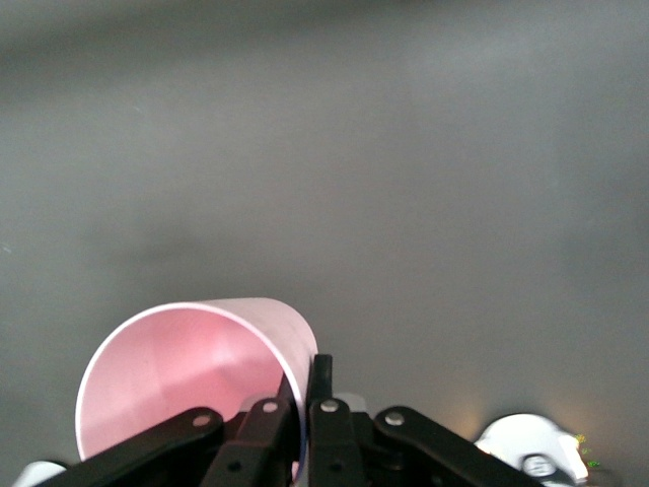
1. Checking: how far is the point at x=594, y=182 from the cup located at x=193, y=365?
0.660 m.
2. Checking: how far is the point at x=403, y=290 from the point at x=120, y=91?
0.582 m.
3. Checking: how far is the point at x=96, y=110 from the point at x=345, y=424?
0.728 m.
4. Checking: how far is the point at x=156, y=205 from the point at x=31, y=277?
0.311 m.
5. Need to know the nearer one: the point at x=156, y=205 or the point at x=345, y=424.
The point at x=345, y=424.
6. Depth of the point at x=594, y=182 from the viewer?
0.610 m.
